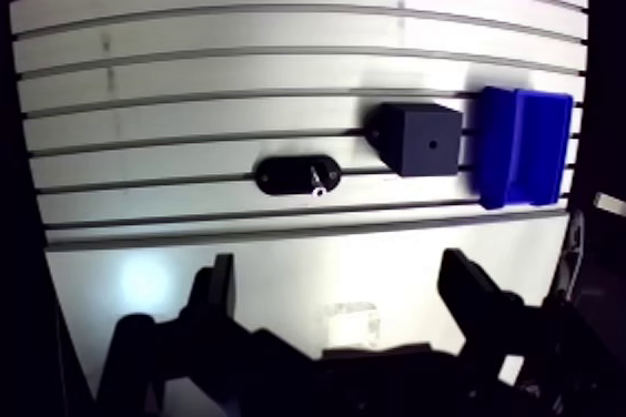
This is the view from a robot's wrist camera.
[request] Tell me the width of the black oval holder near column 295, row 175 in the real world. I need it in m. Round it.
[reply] 0.05 m
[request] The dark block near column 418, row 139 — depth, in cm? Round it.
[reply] 44 cm
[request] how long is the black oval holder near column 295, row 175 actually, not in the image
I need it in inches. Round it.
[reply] 4 in
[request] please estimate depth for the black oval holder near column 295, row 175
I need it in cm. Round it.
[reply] 50 cm
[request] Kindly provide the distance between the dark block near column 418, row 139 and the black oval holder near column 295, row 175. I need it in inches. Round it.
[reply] 6 in
